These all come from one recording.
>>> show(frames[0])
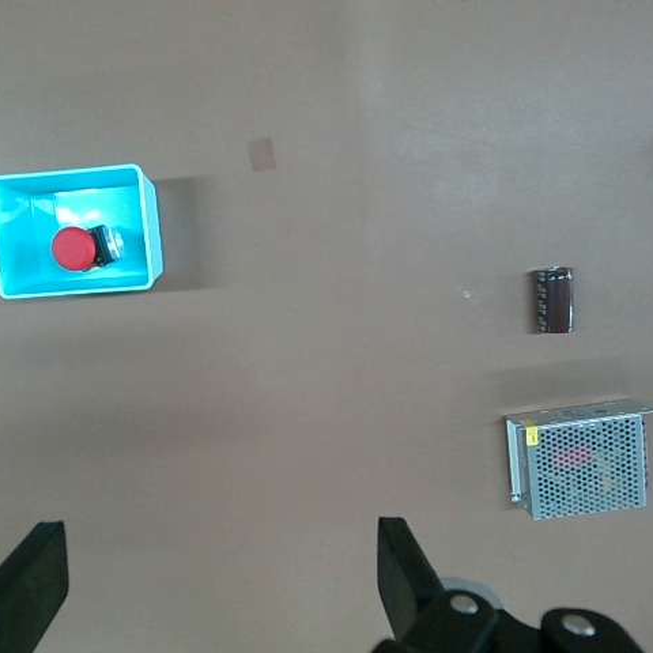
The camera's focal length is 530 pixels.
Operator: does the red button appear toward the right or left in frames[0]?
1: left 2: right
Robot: 1
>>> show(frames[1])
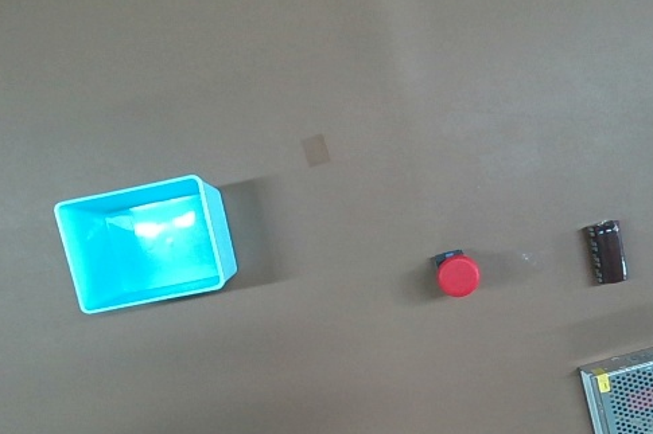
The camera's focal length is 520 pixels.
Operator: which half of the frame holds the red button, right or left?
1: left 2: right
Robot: 2
